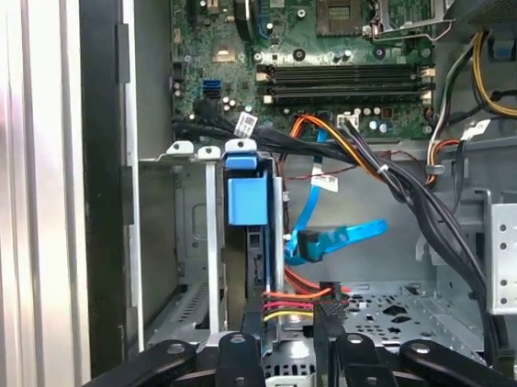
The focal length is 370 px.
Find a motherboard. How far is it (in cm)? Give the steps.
Pixel: (275, 43)
Endpoints: (173, 45), (432, 45)
Span in pixels = 432 - 173 = 259 px
True span: about 24.3 cm
Depth = focal length * true span / span in pixels = 370 * 24.3 / 259 = 34.7 cm
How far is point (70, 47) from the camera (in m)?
0.37
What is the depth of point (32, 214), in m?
0.37
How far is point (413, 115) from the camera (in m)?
0.34
